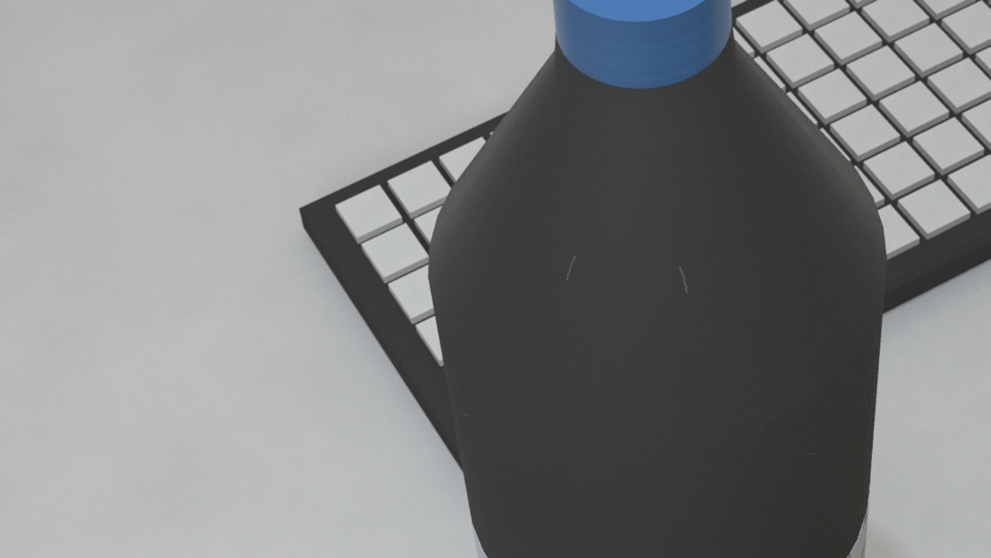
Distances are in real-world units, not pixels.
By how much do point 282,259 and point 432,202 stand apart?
0.054 metres

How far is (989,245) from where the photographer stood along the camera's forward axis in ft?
2.343

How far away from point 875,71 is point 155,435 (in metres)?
0.262

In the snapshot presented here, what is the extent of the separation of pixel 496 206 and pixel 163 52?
0.419 m

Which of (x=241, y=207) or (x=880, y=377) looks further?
(x=241, y=207)

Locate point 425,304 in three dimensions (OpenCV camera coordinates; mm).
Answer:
(-22, 8, 710)

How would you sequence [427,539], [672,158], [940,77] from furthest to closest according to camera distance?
[940,77] → [427,539] → [672,158]

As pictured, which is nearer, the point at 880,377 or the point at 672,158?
the point at 672,158

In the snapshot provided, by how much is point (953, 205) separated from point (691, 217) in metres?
0.339

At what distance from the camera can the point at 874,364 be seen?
44.3 cm

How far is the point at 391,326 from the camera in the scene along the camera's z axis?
710 millimetres

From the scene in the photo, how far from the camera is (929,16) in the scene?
0.771 meters

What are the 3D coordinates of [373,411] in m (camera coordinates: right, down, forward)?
(-0.038, 0.041, 0.708)

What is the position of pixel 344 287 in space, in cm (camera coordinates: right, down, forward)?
(-4.8, 0.3, 73.4)

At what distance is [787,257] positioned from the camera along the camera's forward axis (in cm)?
40.7

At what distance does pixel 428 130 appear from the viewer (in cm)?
77.8

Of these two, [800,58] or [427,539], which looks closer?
[427,539]

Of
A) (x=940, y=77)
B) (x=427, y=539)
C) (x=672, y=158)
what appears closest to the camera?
(x=672, y=158)

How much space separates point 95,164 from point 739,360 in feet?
1.370

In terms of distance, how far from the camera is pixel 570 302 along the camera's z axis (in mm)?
406

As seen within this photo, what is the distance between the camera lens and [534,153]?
0.404 m

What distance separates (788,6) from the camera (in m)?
0.778

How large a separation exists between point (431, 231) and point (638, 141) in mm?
342
